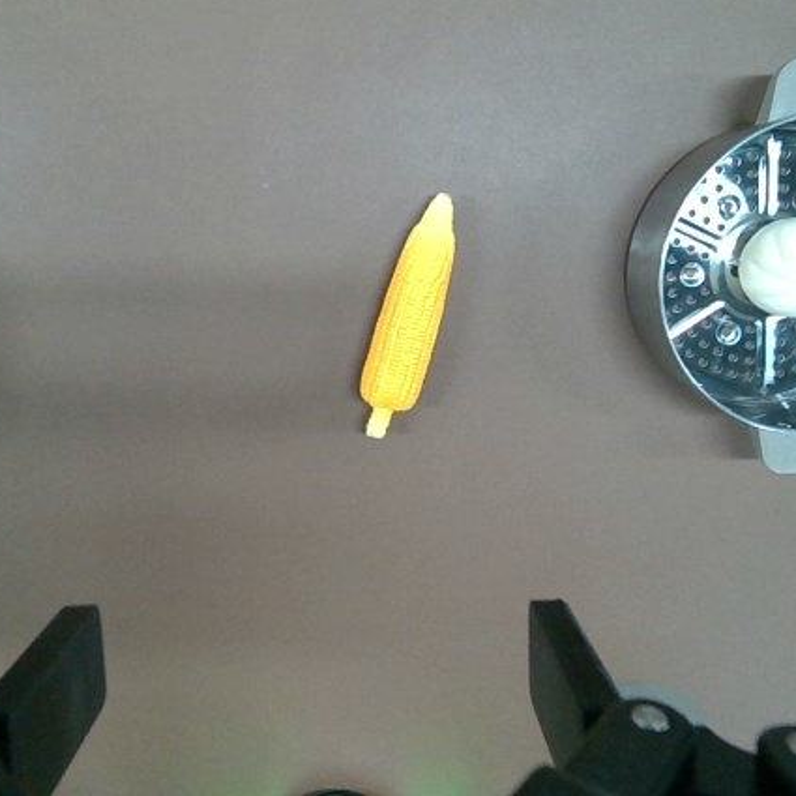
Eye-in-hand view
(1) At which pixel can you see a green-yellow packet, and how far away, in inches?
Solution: No green-yellow packet visible.
